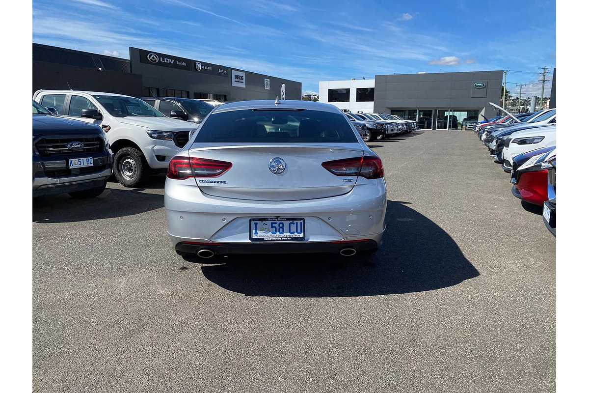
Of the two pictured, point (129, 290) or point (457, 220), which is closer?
point (129, 290)

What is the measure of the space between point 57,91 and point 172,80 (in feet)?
85.9

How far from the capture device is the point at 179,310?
303 centimetres

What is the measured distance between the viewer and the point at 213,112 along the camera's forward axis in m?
4.01

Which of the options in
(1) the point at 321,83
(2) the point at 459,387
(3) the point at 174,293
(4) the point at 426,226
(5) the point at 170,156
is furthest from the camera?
(1) the point at 321,83

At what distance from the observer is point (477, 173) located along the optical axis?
10.1 metres

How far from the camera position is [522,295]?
10.7 ft

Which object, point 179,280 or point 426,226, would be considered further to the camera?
point 426,226

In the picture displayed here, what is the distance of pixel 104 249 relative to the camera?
4.28 meters

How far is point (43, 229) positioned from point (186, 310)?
10.2 ft

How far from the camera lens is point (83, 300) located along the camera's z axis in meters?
3.16

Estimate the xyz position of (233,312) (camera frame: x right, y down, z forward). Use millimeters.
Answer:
(-467, 884, 2998)

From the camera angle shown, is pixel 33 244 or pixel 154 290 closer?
pixel 154 290

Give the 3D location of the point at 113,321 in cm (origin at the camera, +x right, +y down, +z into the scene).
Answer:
(-132, 91, 286)

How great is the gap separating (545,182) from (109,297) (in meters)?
5.27

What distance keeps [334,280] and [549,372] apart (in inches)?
66.8

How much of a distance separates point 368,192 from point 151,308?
1.93 metres

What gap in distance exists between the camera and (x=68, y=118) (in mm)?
6832

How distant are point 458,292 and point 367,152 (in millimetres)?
1408

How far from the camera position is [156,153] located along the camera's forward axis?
7.24m

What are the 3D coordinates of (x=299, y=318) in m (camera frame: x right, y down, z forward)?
(0.03, 0.90, 2.91)

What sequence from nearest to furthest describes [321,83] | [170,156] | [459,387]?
1. [459,387]
2. [170,156]
3. [321,83]

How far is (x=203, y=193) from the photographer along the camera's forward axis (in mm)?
3078
